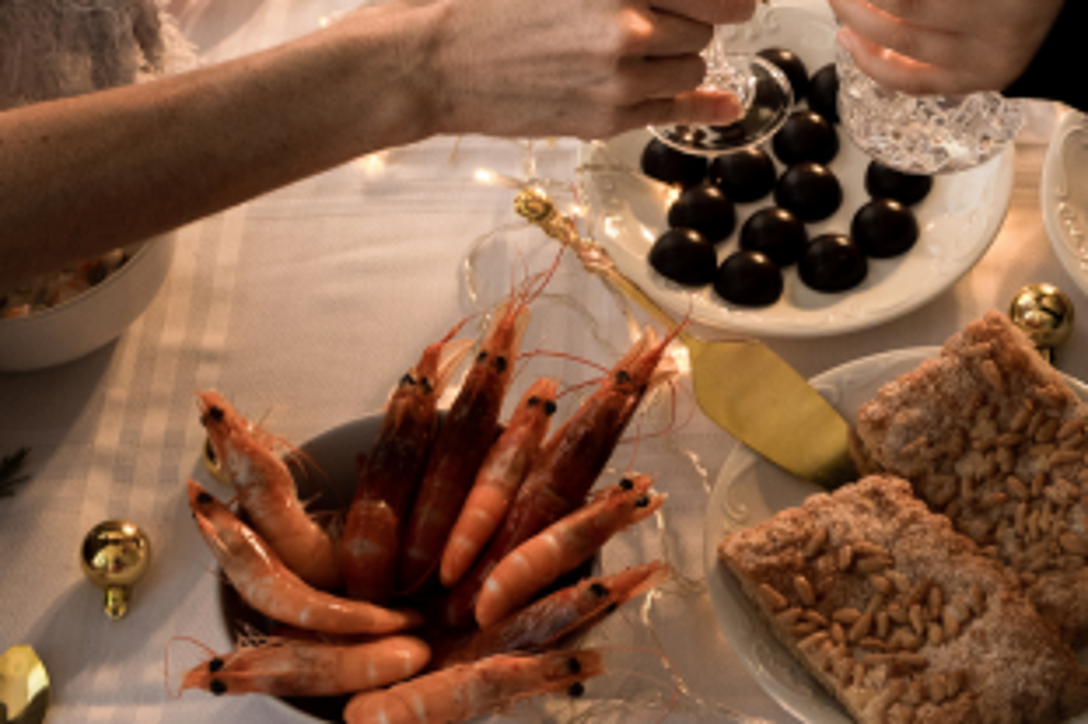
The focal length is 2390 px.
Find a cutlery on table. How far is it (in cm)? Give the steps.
Pixel: (725, 372)
Opposite edges: (519, 194), (851, 480)
Apparent size = sqrt((851 - 519)^2 + (480 - 194)^2) = 438 px
Actual size: about 19.2 cm
Depth = focal length * actual size / apparent size = 2390 * 19.2 / 438 = 104.8 cm
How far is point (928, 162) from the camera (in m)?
1.11
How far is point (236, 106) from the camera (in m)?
1.06
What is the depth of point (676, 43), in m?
1.05
